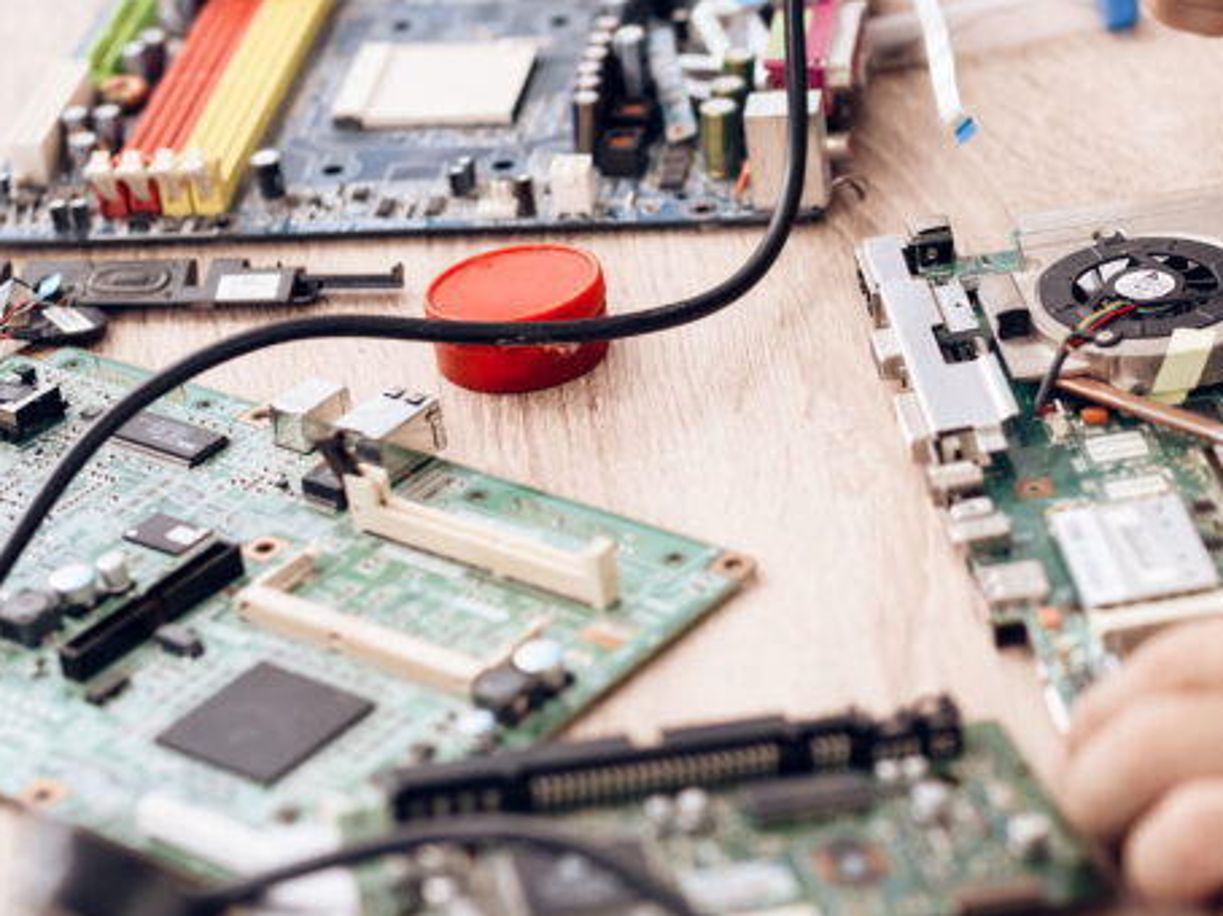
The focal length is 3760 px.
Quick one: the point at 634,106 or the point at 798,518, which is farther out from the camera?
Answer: Looks like the point at 634,106.
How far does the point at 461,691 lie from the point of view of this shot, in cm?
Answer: 86 cm or so.
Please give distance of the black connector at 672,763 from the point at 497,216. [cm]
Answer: Approximately 26 cm.
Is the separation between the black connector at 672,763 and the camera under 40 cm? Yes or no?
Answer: no
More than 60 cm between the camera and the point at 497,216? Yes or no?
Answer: yes
